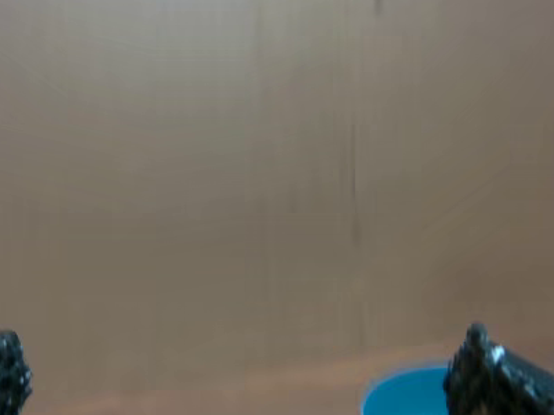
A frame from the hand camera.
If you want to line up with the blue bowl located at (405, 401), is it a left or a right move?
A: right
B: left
A
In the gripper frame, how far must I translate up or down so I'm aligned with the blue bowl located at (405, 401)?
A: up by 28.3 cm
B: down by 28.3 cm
B
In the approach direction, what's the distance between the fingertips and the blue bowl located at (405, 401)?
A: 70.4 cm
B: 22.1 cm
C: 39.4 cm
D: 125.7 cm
B
